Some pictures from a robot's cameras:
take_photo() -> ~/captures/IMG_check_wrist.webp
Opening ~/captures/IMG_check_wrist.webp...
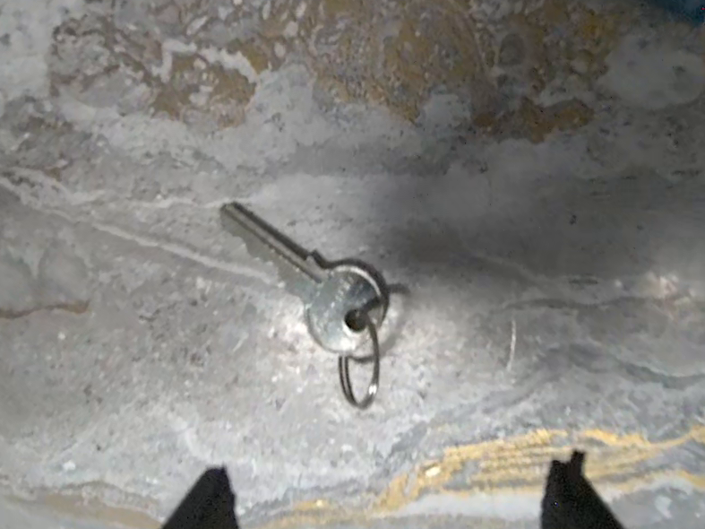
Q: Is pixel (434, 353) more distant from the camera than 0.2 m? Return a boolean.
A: False
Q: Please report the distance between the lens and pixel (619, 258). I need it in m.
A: About 0.116 m
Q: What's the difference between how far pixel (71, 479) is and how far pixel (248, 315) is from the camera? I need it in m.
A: About 0.035 m
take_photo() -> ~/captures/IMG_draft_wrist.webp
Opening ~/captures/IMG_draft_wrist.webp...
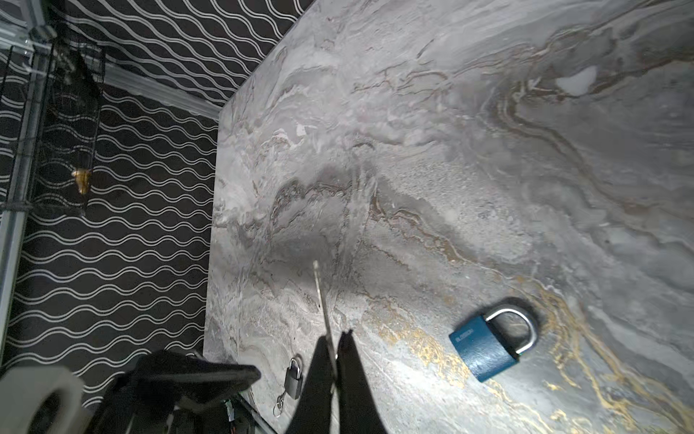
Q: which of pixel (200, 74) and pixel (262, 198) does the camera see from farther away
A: Pixel (200, 74)
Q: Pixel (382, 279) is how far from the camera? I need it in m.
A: About 0.282 m
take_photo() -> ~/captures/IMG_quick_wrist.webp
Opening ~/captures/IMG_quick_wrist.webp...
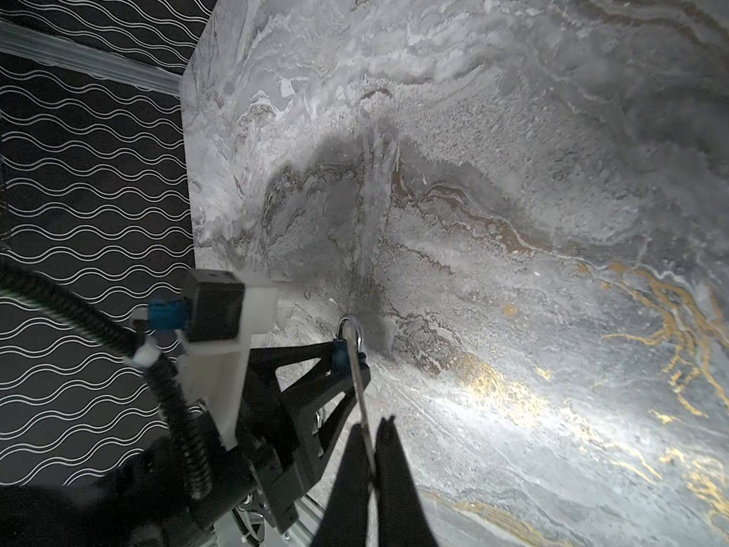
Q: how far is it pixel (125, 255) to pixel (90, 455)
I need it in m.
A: About 0.383 m
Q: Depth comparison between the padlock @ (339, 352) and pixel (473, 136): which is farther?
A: The padlock @ (339, 352)
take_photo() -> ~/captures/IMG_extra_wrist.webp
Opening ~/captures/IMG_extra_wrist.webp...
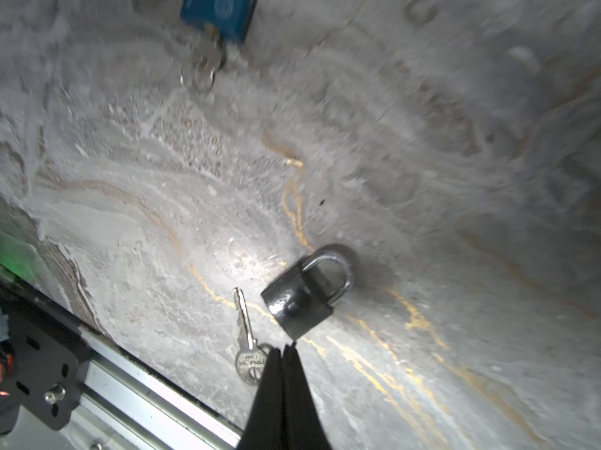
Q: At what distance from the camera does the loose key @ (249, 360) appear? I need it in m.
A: About 0.161 m
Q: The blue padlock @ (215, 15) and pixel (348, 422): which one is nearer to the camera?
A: The blue padlock @ (215, 15)
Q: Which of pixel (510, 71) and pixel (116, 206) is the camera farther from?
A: Pixel (116, 206)
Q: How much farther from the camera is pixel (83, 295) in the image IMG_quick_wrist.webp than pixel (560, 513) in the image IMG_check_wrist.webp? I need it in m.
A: 0.543 m
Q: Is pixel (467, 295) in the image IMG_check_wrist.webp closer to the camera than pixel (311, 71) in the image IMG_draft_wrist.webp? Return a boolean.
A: True
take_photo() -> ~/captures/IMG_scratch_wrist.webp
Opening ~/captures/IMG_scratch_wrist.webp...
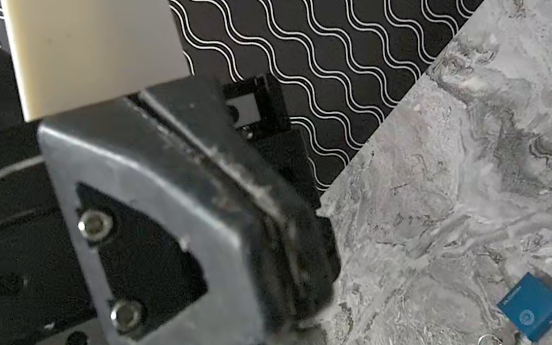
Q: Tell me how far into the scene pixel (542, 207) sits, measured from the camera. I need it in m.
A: About 0.390 m
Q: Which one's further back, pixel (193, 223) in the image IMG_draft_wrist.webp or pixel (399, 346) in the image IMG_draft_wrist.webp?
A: Pixel (193, 223) in the image IMG_draft_wrist.webp
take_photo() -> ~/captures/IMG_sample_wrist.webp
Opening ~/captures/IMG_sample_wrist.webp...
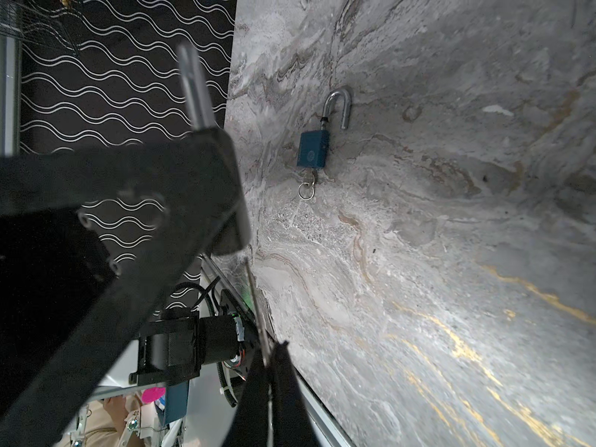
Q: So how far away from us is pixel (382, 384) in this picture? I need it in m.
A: About 0.197 m
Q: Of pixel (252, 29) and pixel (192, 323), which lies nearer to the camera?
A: Pixel (192, 323)
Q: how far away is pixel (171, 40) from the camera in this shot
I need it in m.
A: About 0.525 m
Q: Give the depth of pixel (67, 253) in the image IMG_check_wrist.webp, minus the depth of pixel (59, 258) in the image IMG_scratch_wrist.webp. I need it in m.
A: 0.029 m
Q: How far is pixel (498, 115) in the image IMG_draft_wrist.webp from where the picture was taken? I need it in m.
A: About 0.211 m
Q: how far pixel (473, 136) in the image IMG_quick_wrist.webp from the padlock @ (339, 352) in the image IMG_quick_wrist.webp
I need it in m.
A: About 0.188 m
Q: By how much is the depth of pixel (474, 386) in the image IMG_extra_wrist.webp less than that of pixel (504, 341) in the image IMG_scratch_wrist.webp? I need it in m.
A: 0.211 m
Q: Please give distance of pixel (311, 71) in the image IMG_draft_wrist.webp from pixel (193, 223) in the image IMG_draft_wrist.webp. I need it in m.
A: About 0.600 m
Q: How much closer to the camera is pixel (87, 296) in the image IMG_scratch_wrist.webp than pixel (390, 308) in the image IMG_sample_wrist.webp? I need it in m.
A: 0.064 m
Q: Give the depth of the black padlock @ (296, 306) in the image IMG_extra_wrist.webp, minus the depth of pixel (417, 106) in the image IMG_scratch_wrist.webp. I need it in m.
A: -0.483 m
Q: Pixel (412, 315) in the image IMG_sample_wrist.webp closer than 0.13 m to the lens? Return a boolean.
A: False
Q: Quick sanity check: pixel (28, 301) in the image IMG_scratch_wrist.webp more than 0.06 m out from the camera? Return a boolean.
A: True
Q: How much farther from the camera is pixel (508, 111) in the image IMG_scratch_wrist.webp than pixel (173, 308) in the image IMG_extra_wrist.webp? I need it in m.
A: 0.317 m
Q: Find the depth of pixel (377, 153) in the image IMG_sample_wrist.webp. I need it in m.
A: About 0.209 m
